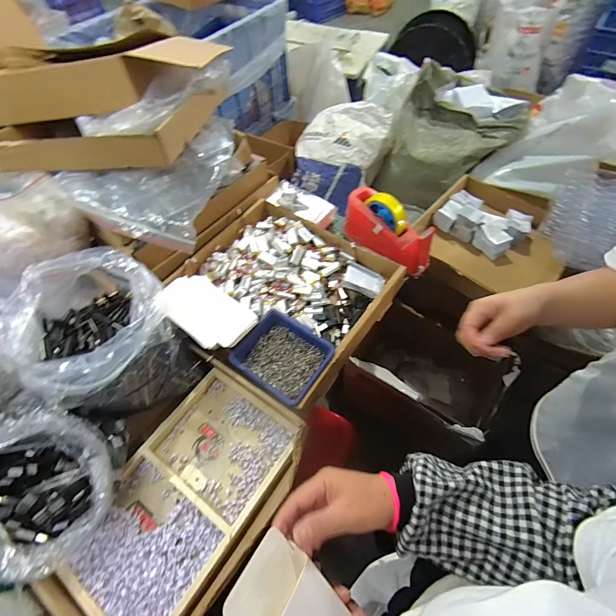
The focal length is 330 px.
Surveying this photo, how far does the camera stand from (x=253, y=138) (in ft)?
4.583

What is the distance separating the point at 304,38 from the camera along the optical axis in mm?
2207

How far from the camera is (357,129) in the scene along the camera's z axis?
1.340 metres

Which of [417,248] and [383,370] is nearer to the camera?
[417,248]

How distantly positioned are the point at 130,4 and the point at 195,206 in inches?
54.55

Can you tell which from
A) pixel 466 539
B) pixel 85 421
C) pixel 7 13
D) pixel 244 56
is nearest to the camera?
pixel 466 539

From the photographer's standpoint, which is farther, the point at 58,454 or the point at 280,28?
the point at 280,28

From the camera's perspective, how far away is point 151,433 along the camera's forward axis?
21.05 inches

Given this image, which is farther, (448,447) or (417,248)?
(448,447)

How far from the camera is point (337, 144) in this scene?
1318mm

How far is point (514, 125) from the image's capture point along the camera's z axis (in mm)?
1231

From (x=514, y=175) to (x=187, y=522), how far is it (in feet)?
5.077

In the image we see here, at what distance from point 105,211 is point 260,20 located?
130.4 centimetres

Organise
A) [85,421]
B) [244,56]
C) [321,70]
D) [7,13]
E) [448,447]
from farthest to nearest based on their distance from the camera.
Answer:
[321,70]
[244,56]
[448,447]
[7,13]
[85,421]

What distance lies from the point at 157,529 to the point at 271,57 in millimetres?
1815

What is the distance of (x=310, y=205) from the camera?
0.775 m

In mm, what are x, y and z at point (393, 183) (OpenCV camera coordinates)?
(380, -552, 1470)

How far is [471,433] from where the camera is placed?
877mm

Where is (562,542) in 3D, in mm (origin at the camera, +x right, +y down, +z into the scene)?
(209, 192, 272)

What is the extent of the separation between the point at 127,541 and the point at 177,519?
0.225 ft

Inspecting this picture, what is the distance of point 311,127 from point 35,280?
1.311 m

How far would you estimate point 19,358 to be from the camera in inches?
16.38

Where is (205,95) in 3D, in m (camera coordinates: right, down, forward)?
(-0.213, -0.441, 0.687)
